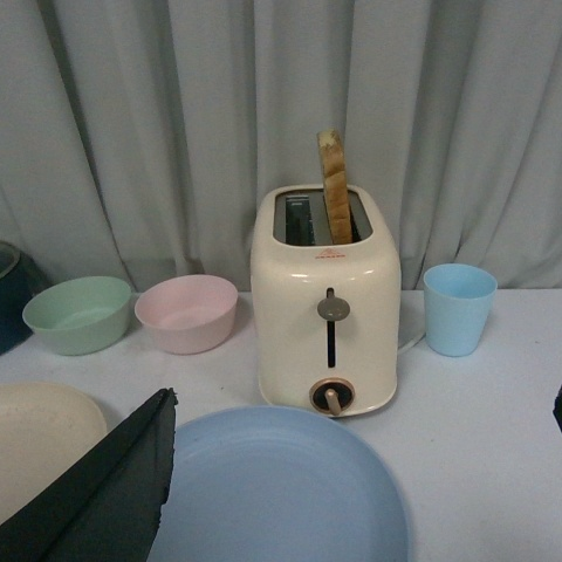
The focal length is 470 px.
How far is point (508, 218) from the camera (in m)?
0.564
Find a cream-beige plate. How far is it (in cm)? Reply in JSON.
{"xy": [6, 438], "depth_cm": 41.9}
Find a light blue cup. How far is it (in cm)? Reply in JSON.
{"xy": [461, 322], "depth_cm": 48.1}
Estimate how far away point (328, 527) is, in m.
0.340
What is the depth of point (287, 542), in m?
0.332
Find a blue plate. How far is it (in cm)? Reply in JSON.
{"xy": [274, 482], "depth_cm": 37.5}
